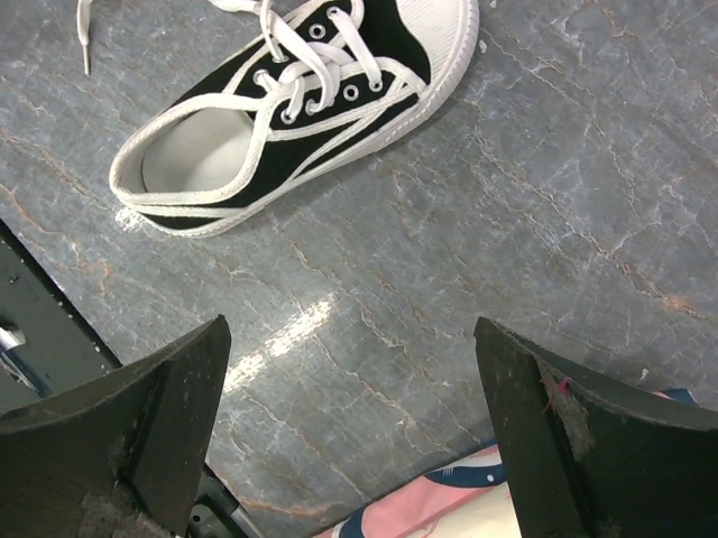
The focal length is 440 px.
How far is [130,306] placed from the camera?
33.1 centimetres

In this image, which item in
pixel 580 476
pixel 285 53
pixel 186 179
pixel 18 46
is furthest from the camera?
pixel 18 46

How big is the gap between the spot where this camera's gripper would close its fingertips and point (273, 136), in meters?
0.131

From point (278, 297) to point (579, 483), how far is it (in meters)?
0.265

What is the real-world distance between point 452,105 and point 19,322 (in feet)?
1.183

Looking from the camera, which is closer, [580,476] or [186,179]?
[580,476]

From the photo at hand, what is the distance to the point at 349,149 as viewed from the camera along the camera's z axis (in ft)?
0.886

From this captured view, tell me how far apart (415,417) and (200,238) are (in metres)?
0.212

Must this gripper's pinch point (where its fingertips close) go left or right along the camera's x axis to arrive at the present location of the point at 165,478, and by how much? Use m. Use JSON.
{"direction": "left", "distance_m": 0.042}

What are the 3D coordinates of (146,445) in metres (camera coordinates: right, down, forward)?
(-0.044, 0.037, 0.091)

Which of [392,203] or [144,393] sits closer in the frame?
[144,393]

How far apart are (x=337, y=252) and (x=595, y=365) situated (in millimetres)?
212

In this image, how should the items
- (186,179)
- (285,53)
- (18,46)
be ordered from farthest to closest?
(18,46), (186,179), (285,53)

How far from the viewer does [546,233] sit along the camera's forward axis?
0.313 metres

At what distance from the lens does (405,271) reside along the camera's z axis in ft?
1.052

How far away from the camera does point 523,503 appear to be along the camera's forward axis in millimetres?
109

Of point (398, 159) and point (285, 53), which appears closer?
point (285, 53)

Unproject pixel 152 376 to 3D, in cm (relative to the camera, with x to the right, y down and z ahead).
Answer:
(-4.5, 2.3, 9.6)

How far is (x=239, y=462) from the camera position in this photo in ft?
1.152

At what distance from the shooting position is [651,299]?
12.56 inches

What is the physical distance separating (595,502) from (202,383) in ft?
0.321

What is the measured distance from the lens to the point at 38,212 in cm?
32.1

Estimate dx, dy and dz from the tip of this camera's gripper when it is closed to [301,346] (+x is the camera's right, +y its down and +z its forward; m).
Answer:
(-0.040, 0.038, 0.184)

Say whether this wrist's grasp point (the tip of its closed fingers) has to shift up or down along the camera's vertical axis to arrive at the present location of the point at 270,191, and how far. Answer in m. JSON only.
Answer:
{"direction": "up", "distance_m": 0.068}

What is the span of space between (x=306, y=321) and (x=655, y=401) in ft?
0.874

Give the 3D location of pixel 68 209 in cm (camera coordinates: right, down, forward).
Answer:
(-21.2, -4.5, 32.0)

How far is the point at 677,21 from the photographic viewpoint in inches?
11.28
